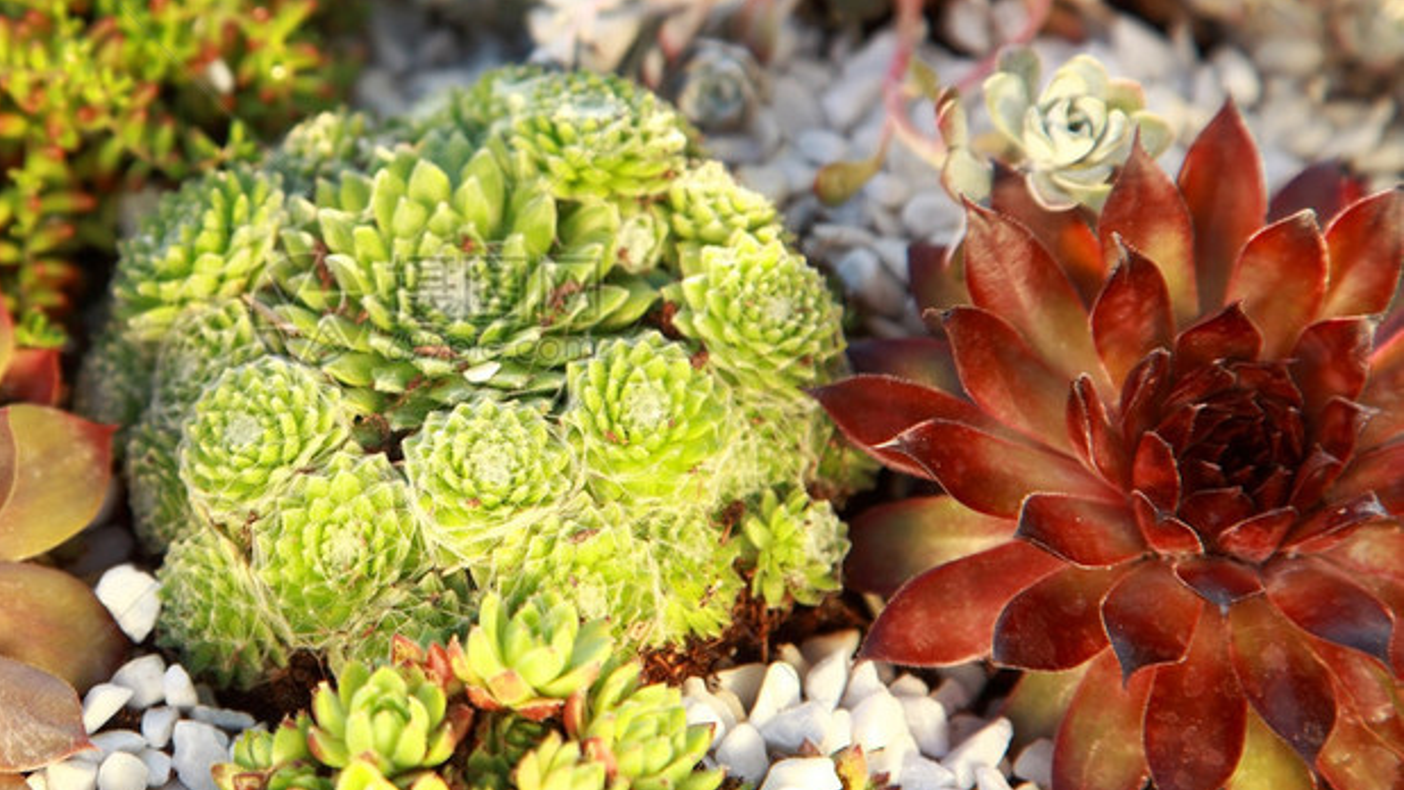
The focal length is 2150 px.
[INFO] the light green succulent sprout near (471,373) distance from lens (millimetres): 311
[INFO] Distance (the dark purple succulent center near (1234,441), the light green succulent sprout near (471,373)) (millimetres): 108
[INFO] the dark purple succulent center depth from viewpoint (millimetres): 303
[INFO] the dark purple succulent center_width (millimetres): 25
[INFO] the light green succulent sprout near (471,373) width estimate (millimetres): 108
